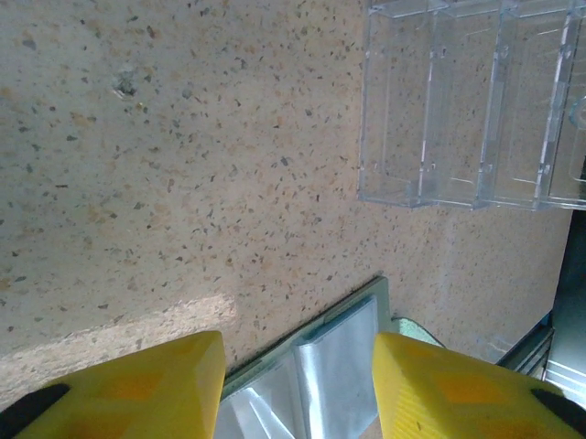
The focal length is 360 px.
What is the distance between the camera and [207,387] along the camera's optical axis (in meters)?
0.078

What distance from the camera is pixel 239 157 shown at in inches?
5.88

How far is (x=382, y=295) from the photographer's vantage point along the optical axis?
232mm

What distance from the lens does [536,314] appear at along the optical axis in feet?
1.722

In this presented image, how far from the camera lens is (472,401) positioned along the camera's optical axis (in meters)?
0.061

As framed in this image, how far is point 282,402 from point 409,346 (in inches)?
4.84

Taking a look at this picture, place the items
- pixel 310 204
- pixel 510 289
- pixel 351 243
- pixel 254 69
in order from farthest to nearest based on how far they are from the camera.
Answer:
pixel 510 289, pixel 351 243, pixel 310 204, pixel 254 69

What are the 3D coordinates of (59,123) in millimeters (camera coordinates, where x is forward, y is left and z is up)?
(107, 71, 29)

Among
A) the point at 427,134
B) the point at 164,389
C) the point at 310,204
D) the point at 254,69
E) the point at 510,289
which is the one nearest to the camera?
the point at 164,389

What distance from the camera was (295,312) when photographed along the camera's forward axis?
189 millimetres

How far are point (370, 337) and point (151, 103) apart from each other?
18.0cm

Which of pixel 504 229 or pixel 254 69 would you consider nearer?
pixel 254 69

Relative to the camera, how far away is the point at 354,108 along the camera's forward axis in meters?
0.188

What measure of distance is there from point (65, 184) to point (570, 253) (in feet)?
2.348

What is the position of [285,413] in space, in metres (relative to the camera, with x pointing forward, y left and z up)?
(0.183, 0.004, -0.101)

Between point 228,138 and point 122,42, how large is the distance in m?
0.049

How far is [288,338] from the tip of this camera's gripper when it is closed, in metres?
0.100

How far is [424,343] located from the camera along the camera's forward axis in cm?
8.1

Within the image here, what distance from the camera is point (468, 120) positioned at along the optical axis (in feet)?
0.880

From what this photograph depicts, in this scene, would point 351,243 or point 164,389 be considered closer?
point 164,389

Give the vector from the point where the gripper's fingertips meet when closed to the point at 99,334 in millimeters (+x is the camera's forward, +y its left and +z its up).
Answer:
(33, 70, -7)

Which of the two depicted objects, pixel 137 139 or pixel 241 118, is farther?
pixel 241 118

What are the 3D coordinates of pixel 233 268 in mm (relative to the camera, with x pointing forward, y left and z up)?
(158, 26, -22)

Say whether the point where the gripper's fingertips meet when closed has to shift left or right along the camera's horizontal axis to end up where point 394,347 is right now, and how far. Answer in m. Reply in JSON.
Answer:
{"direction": "right", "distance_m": 0.021}

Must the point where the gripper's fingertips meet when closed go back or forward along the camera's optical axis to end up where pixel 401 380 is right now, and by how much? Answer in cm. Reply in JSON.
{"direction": "back", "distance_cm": 2.5}

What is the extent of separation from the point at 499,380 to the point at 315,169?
0.425ft
